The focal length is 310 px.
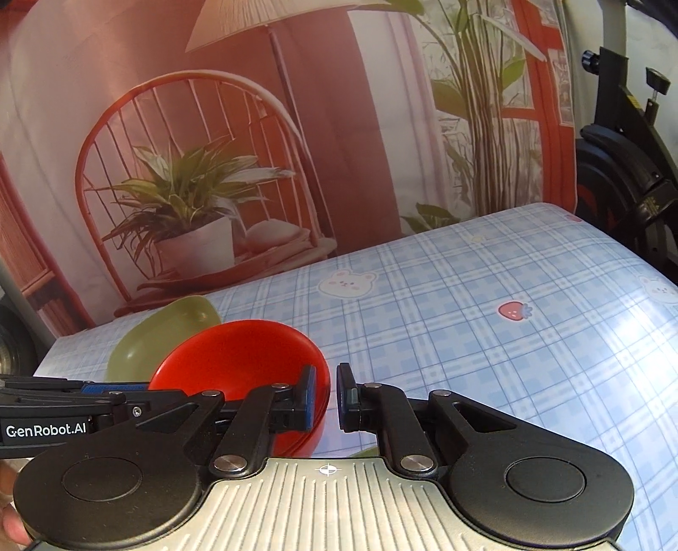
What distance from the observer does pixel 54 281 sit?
0.498 meters

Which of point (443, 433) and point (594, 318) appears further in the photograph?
point (594, 318)

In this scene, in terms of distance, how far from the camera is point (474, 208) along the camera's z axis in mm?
502

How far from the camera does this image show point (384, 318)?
11.25 inches

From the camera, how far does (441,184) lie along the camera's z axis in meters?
0.476

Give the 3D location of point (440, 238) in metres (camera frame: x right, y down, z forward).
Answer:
(0.145, -0.069, 0.374)

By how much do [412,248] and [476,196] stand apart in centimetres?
22.8

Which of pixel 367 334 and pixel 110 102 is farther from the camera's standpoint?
pixel 110 102

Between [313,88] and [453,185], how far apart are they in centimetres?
27.4

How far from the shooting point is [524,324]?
22.6 cm

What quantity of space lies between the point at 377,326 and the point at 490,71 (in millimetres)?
440

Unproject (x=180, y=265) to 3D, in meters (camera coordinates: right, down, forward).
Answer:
(-0.257, -0.051, 0.519)

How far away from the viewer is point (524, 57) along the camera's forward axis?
0.331m

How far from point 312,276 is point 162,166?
0.298 metres

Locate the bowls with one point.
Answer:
(243, 357)

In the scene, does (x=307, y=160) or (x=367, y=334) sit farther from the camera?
(x=307, y=160)

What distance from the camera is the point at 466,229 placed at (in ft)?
1.221

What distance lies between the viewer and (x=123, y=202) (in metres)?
0.439
